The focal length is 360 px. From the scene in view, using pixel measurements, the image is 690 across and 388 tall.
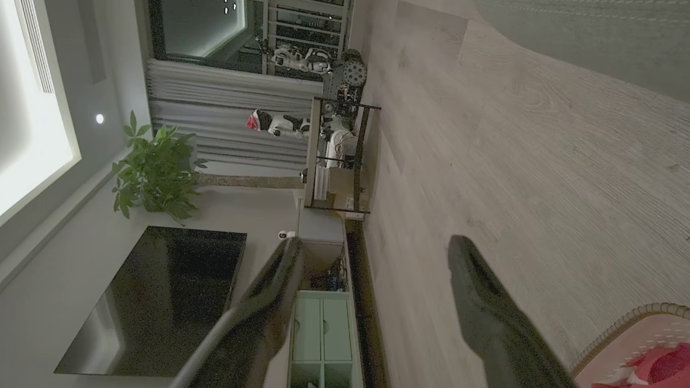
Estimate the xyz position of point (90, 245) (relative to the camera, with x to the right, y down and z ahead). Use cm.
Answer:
(-192.1, 39.5, 288.4)

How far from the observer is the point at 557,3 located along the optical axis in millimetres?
296

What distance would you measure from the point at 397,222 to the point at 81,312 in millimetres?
2050

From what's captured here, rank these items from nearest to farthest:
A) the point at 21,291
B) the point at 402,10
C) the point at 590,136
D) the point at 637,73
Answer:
1. the point at 637,73
2. the point at 590,136
3. the point at 402,10
4. the point at 21,291

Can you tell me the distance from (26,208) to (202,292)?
1793 mm

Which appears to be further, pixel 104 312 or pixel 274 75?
pixel 274 75

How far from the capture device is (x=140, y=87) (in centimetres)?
384.4

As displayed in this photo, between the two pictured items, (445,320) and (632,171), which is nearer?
(632,171)

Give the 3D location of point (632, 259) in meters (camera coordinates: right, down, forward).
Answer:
(0.430, 0.099, 0.510)

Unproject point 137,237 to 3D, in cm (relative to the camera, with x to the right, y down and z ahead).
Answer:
(-163.5, 35.1, 300.8)

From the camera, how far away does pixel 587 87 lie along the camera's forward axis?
623mm

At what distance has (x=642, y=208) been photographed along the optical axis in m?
0.500

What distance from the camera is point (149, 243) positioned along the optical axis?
8.867ft

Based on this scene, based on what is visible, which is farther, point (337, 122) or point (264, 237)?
point (337, 122)

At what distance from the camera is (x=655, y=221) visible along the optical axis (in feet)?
1.567

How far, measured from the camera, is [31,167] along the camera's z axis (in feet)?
10.604

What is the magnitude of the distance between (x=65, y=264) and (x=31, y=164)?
1.144 meters

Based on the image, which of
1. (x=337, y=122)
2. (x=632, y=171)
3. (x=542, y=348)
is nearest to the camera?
(x=542, y=348)

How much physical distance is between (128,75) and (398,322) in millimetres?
3666

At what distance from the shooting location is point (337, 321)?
193.2 centimetres

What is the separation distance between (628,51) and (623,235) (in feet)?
1.318

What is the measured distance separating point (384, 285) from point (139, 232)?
2.124 m

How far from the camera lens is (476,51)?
109.3 centimetres
